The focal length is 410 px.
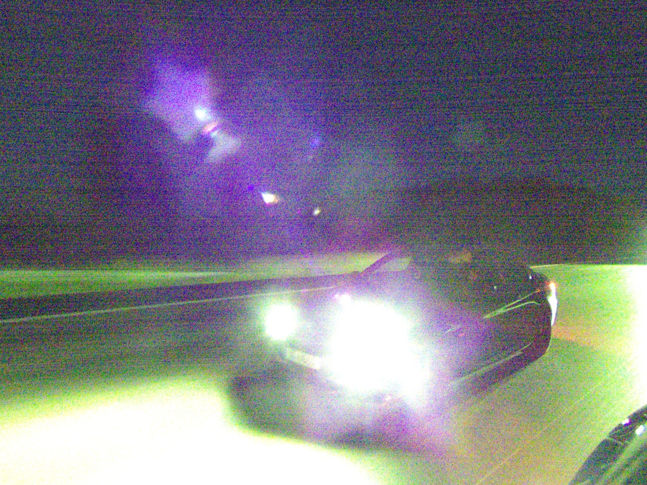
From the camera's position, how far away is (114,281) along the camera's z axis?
11.7 metres

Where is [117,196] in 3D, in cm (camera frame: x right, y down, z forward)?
(-1391, -298, 2634)

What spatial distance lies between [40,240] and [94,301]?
1815cm

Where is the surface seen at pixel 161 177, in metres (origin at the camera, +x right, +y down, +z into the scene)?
(-11.51, -4.45, 27.96)

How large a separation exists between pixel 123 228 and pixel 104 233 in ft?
7.85

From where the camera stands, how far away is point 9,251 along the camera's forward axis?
21.4 m

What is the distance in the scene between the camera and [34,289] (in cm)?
1012

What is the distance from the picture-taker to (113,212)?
2458 centimetres

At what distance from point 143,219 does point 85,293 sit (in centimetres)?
1611

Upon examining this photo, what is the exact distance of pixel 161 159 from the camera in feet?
90.4

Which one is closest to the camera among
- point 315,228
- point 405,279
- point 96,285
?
point 405,279

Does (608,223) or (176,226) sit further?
(608,223)

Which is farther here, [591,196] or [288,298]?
[591,196]

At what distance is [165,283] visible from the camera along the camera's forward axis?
12.5 metres

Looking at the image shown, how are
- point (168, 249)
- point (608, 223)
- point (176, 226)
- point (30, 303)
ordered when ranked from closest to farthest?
point (30, 303), point (168, 249), point (176, 226), point (608, 223)

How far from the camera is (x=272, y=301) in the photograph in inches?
378

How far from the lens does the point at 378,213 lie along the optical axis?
50.8m

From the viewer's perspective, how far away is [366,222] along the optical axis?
45.9m

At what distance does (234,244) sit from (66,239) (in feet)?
36.8

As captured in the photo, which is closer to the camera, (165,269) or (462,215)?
(165,269)

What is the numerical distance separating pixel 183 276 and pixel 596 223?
82.6 m

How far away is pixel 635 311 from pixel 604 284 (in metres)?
6.36

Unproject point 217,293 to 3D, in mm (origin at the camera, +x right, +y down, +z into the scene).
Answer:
(-2859, 1316, 10686)
